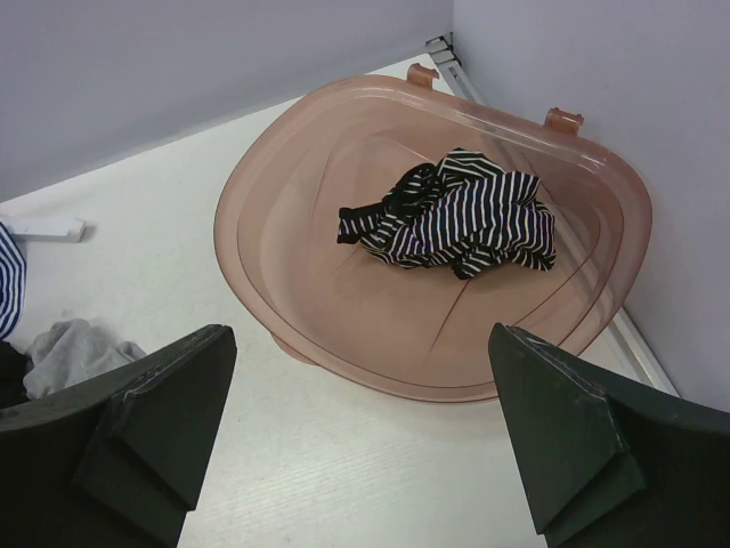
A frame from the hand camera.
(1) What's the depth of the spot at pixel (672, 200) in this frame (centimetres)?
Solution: 40.0 centimetres
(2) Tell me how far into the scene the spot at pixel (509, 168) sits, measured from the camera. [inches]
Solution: 21.2 inches
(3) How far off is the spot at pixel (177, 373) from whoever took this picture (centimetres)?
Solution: 10.5 centimetres
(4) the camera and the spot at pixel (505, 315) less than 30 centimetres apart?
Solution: no
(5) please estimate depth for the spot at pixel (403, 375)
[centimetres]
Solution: 48.1 centimetres
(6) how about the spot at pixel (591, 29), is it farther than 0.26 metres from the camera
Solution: yes
